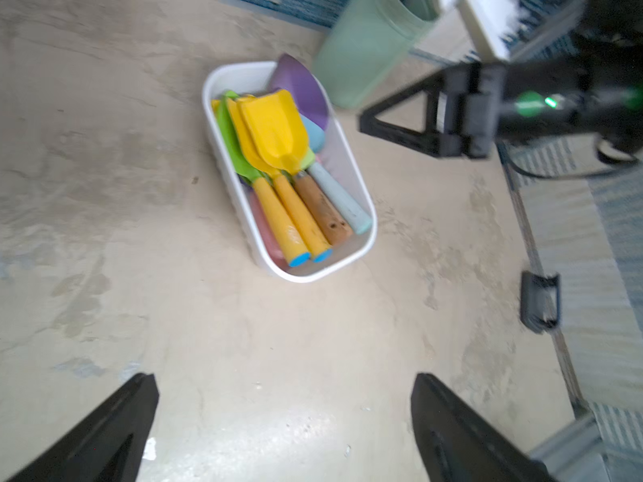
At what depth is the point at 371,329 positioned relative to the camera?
393mm

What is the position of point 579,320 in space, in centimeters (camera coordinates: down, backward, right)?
(15.1, -63.2, 51.9)

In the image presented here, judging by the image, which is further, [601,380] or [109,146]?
[601,380]

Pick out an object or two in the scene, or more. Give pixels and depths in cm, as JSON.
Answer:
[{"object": "mint-green cup", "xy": [363, 54], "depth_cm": 37.2}]

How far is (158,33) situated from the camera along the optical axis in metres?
0.310

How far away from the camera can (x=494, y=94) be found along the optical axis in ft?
0.674

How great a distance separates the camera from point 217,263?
30.0 cm

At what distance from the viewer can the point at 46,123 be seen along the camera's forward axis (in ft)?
0.760

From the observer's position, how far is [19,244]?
8.13 inches

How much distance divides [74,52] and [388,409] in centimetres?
55.3

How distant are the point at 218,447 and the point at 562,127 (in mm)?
389

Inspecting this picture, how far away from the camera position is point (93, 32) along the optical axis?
0.270 m

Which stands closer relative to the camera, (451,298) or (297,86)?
(297,86)

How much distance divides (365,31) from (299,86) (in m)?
0.113

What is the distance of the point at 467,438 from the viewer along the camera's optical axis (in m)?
0.071

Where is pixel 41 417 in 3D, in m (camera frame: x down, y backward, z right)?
(0.139, -0.197, -0.233)

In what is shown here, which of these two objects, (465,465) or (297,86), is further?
(297,86)

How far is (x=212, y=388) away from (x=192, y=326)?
0.207 feet
